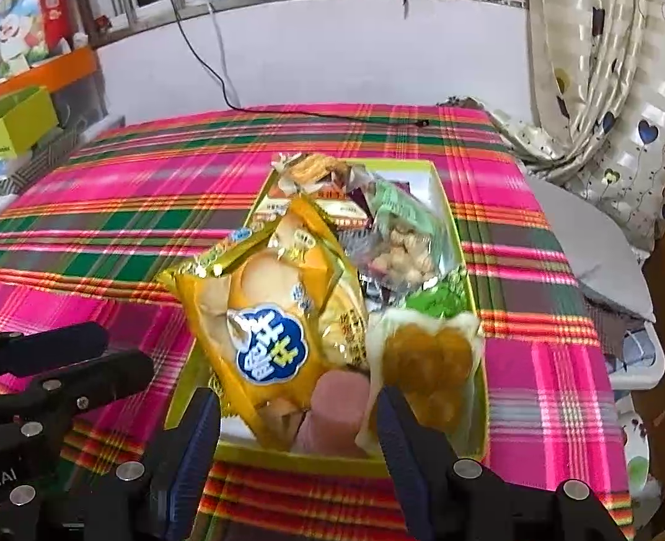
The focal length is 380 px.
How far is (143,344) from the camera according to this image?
242 mm

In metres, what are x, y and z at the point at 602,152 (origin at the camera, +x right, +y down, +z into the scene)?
(0.568, -0.253, 0.622)

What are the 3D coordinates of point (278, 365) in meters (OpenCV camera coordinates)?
(-0.024, 0.043, 0.169)

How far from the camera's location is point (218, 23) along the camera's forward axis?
2.247 ft

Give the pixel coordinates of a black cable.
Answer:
(328, 114)

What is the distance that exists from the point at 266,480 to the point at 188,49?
2.901ft

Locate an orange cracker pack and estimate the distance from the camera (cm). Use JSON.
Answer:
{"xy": [310, 173], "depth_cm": 29.7}

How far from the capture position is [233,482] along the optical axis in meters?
0.17

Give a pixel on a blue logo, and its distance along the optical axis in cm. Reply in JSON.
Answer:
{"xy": [278, 322], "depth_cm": 16.9}

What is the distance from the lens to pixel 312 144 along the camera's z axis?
0.48 m

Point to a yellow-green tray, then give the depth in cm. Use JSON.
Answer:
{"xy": [480, 422], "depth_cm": 15.7}

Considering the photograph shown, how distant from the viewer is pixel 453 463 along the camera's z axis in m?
0.08

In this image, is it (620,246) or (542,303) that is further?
(620,246)

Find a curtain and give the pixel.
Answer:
(632, 49)

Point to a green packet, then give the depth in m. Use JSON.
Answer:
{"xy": [439, 301], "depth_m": 0.193}

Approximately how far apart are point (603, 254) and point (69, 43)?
124.2 centimetres

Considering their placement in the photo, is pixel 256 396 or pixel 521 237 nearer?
pixel 256 396

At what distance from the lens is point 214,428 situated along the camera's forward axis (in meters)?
0.10

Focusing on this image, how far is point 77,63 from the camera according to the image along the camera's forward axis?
662 millimetres

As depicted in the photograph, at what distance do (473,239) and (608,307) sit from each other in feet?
1.54

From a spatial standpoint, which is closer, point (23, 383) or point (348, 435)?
point (348, 435)

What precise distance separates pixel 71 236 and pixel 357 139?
380 mm

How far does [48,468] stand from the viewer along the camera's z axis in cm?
7.3
